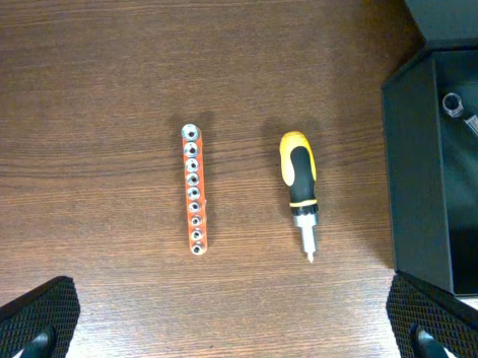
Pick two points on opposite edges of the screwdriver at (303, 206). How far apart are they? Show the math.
Physical size: about 12.2 cm
Edges: (293, 131), (311, 261)
Apparent size = sqrt((311 - 293)^2 + (261 - 131)^2) = 131 px
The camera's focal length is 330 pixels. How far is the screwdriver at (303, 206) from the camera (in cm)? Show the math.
Depth = focal length * physical size / apparent size = 330 * 12.2 / 131 = 30.7 cm
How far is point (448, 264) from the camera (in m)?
0.231
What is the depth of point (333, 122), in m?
0.320
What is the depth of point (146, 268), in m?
0.315
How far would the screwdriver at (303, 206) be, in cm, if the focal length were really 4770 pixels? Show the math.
Depth = focal length * physical size / apparent size = 4770 * 12.2 / 131 = 444.2 cm
